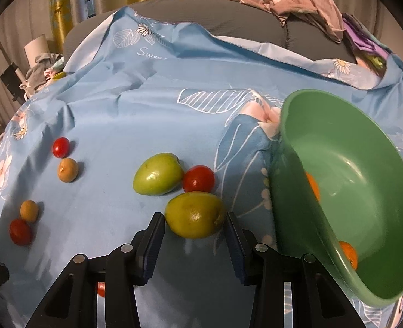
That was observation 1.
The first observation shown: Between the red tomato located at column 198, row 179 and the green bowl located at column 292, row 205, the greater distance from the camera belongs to the red tomato.
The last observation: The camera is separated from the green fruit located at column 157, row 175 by 5 inches.
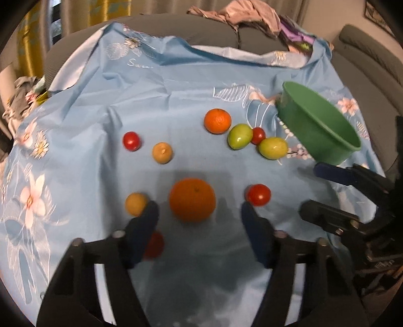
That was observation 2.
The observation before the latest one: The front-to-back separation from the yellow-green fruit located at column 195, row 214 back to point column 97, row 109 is 4 inches.
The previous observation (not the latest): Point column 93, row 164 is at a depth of 6 inches.
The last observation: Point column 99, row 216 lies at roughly 5 inches from the camera.
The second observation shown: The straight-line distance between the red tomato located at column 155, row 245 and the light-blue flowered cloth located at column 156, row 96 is 9 inches.
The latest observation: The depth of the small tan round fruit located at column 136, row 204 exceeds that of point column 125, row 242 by 3 inches.
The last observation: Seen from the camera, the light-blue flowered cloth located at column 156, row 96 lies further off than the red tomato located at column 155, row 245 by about 5 inches.
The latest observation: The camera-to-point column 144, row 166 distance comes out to 7 inches.
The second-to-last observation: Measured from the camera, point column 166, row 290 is 4 inches away.
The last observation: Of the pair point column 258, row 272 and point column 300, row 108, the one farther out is point column 300, row 108.
